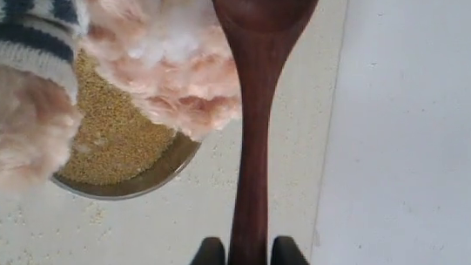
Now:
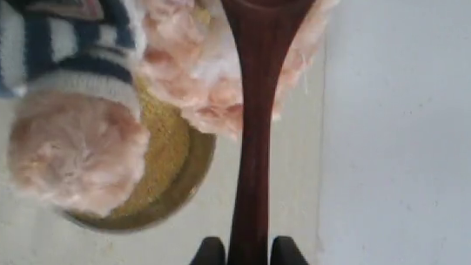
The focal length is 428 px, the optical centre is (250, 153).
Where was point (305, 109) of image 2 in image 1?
[314, 98]
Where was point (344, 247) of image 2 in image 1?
[341, 241]
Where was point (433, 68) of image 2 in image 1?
[449, 65]
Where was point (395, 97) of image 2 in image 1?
[408, 93]
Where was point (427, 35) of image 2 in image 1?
[446, 30]
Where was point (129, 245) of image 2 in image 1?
[119, 215]
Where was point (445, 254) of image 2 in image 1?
[441, 259]
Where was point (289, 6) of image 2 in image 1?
moved
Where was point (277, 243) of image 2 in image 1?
on the gripper
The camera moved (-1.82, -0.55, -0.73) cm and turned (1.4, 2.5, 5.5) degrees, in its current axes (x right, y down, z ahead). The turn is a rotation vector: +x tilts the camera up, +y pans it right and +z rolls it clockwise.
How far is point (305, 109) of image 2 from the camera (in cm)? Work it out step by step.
Same point in image 1: (314, 98)
Lens distortion: small
Without the rotation = (314, 98) rotated by (-1.4, -2.5, -5.5) degrees = (290, 104)
Shift in x = 290 − 305 = -15 px
Pixels from centre = 290 − 250 = 40 px
Depth = (focal length × move right − pixels from centre × move ahead) / shift = (428 × (-1.82) − 40 × (-0.73)) / (-15) = (-778.96 − (-29.2)) / (-15) = -749.76 / (-15) = 50.0 cm
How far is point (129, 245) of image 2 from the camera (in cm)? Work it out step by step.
Same point in image 1: (119, 215)
Lens distortion: small
Without the rotation = (119, 215) rotated by (-1.4, -2.5, -5.5) degrees = (105, 240)
Shift in x = 105 − 129 = -24 px
Pixels from centre = 105 − 250 = -145 px
Depth = (focal length × move right − pixels from centre × move ahead) / shift = (428 × (-1.82) − (-145) × (-0.73)) / (-24) = (-778.96 − 105.85) / (-24) = -884.81 / (-24) = 36.9 cm
